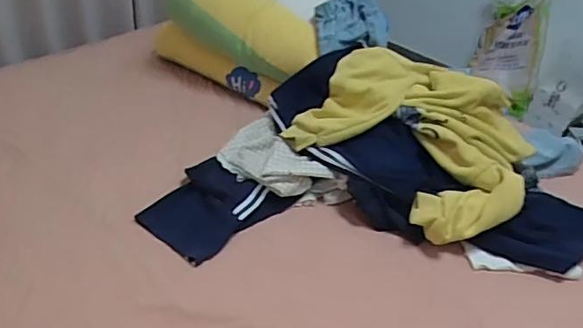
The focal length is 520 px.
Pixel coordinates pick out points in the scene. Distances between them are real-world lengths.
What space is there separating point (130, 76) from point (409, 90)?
2.555ft

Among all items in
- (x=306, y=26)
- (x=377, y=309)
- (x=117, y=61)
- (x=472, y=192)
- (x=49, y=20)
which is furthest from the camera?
(x=49, y=20)

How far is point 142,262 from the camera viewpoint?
1.008 m

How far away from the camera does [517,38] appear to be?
2677 mm

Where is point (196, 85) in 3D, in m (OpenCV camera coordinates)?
(-0.289, -0.239, 1.572)

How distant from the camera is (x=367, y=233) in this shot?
45.37 inches

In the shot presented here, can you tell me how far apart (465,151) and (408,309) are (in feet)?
1.283

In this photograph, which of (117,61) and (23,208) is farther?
(117,61)

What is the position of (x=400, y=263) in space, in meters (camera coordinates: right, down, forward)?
(0.229, 0.210, 1.100)

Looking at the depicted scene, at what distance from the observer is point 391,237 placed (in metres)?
1.143

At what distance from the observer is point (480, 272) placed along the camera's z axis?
3.623ft

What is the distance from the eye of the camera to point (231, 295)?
979 mm

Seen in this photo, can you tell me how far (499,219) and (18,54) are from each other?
1.584 metres

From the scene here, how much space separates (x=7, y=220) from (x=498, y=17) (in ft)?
8.023

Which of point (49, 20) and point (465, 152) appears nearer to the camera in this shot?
point (465, 152)

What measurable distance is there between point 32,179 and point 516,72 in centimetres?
238.8

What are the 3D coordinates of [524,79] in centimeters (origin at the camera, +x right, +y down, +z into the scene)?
(118.0, -42.7, 271.8)

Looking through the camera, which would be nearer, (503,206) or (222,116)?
(503,206)

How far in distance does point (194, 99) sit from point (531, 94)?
1822 mm

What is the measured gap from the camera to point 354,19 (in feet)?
4.571

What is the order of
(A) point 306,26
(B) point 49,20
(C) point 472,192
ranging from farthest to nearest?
(B) point 49,20 → (A) point 306,26 → (C) point 472,192

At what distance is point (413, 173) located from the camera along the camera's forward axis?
3.858ft

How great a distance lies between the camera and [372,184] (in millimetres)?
1135
